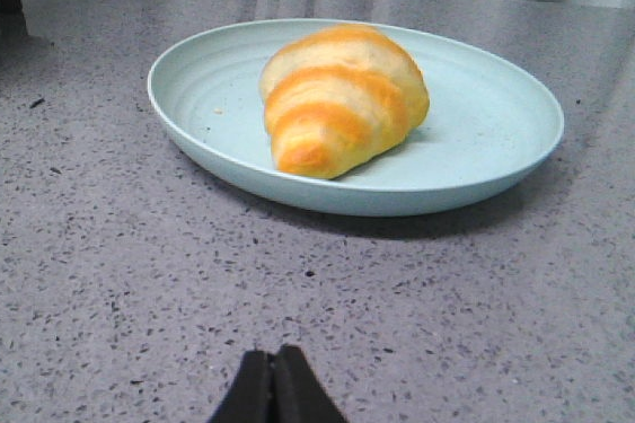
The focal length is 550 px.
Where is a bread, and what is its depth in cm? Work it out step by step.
Location: (343, 90)
Edge pixels: (268, 132), (413, 60)
Size in the image = √((413 - 268)² + (132 - 60)²) = 162 px
Actual size ≈ 7.6 cm
Depth = focal length × actual size / size in the image = 550 × 7.6 / 162 = 25.8 cm
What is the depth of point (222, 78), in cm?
33.1
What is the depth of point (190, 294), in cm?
19.4
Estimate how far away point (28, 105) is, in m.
0.305
